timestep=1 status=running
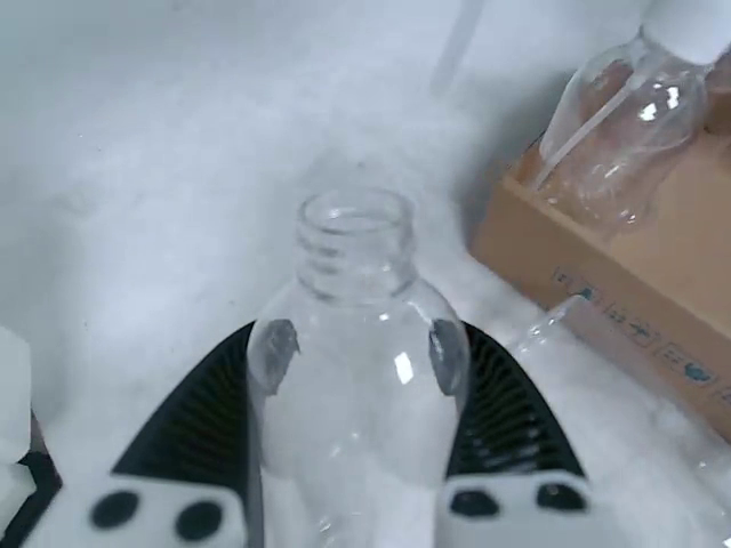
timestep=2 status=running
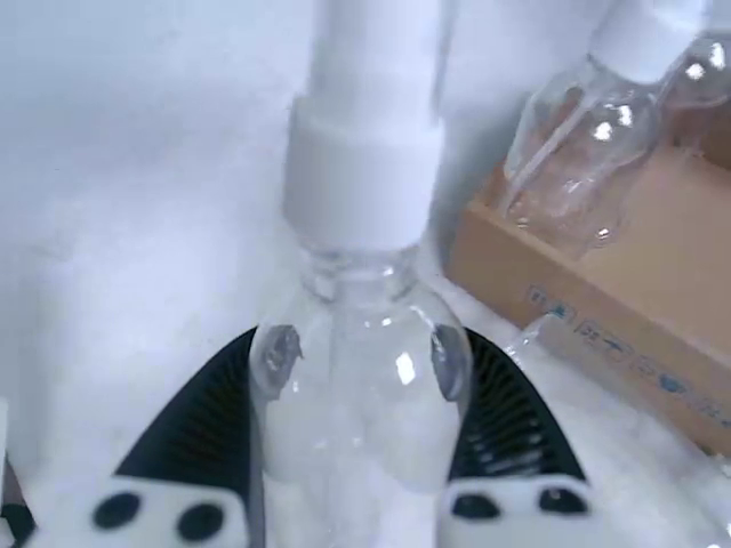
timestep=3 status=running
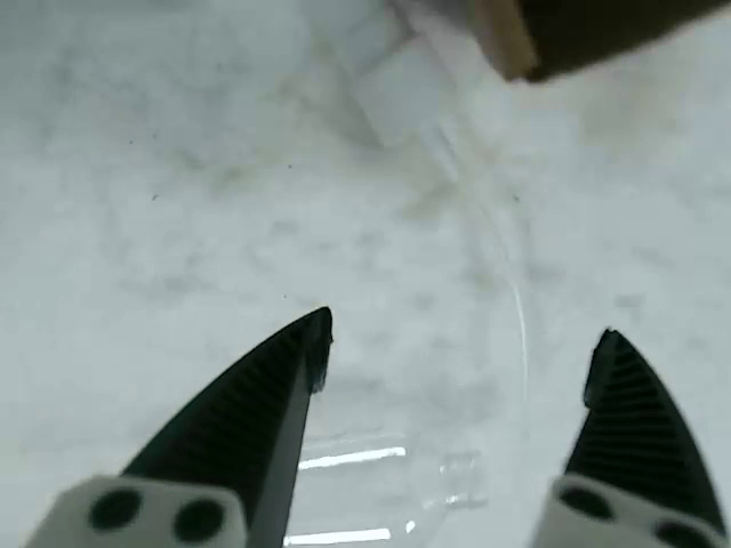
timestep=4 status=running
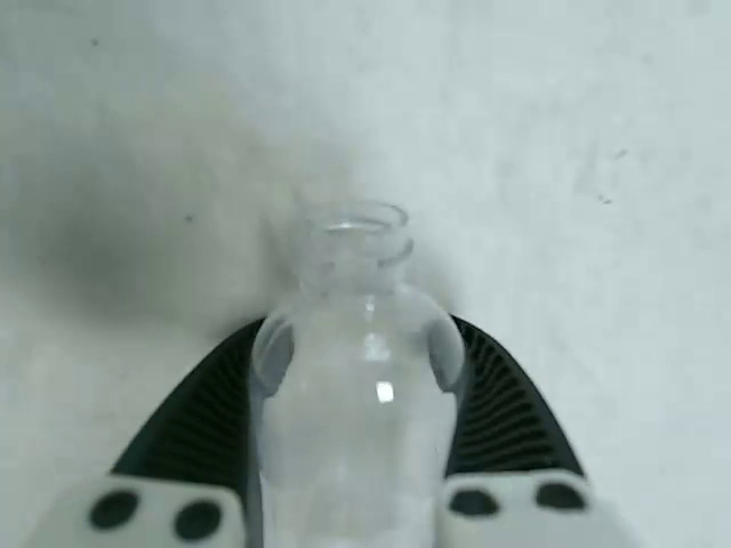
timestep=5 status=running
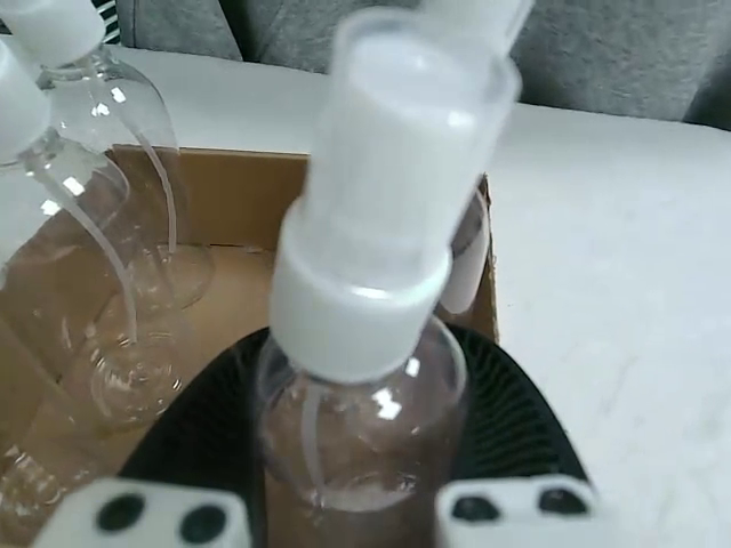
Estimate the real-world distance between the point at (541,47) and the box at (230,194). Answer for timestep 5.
It's about 212mm.
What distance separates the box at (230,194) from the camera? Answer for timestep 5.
Roughly 229mm.
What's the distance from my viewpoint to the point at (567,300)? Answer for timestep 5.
Looks like 243mm.
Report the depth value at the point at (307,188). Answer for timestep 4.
It's 123mm away.
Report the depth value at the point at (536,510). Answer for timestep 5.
Depth: 78mm.
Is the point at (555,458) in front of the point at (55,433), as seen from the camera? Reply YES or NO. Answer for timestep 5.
YES
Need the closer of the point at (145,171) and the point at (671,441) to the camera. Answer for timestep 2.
The closer one is the point at (671,441).
